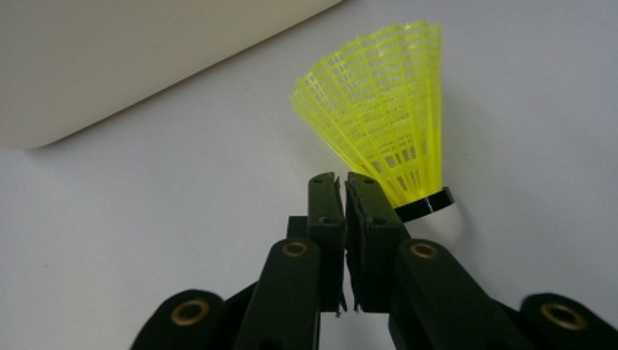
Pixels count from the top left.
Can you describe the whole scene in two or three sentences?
A bright yellow shuttlecock with a black band and a white tip lies on a plain pale surface. The black jaws of a gripper reach in from the bottom, partly in front of it. Part of a smooth cream-coloured object shows in the top left corner.
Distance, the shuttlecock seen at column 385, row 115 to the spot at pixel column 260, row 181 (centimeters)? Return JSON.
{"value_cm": 8.1}
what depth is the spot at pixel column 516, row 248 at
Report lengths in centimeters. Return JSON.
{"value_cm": 12.7}
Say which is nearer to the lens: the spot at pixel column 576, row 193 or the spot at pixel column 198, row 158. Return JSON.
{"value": "spot at pixel column 576, row 193"}
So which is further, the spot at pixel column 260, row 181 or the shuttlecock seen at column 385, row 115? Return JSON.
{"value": "spot at pixel column 260, row 181"}
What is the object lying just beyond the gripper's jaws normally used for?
It is hit back and forth with rackets in badminton.
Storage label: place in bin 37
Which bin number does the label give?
The label gives bin 37.
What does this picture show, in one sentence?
It shows a black gripper in front of a yellow shuttlecock on a pale surface.
